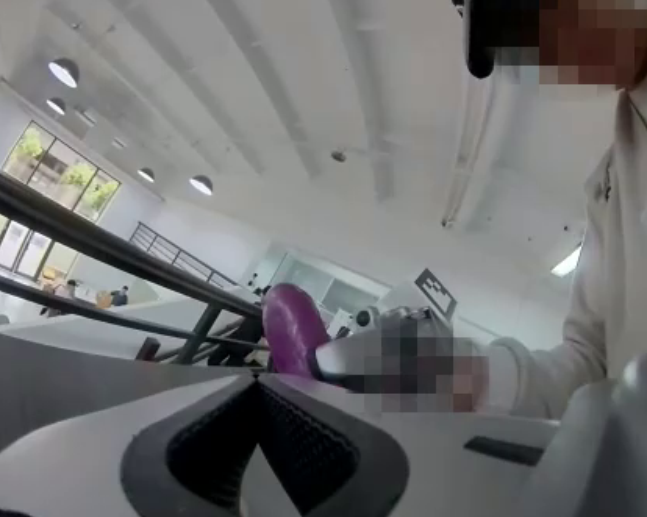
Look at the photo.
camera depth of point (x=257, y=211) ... 484 centimeters
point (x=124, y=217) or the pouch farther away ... not in frame
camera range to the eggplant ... 18 centimeters
